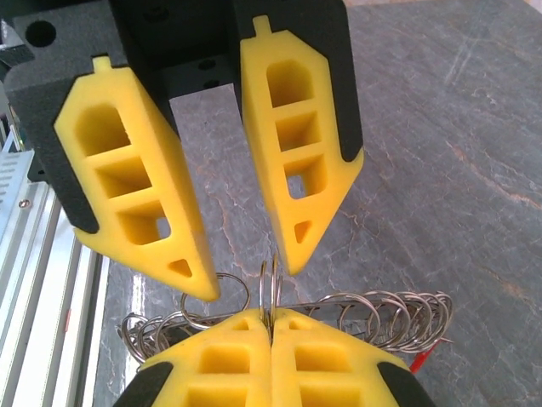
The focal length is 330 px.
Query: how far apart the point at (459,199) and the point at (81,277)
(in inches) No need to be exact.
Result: 15 inches
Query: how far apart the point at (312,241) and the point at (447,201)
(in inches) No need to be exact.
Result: 12 inches
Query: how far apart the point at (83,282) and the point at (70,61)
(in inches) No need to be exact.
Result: 11 inches
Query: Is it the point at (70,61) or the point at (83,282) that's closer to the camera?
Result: The point at (70,61)
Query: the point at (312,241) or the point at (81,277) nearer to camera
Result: The point at (312,241)
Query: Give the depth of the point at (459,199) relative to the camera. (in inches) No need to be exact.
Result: 14 inches
